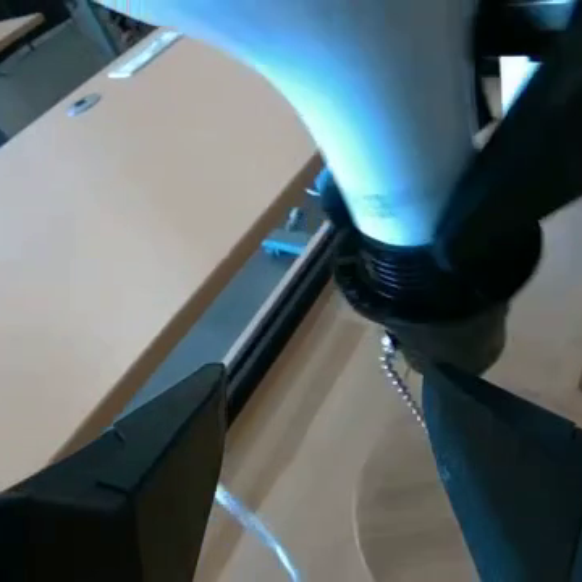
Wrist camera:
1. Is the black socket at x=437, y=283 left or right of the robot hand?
Right
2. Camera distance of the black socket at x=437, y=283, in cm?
13.1 cm
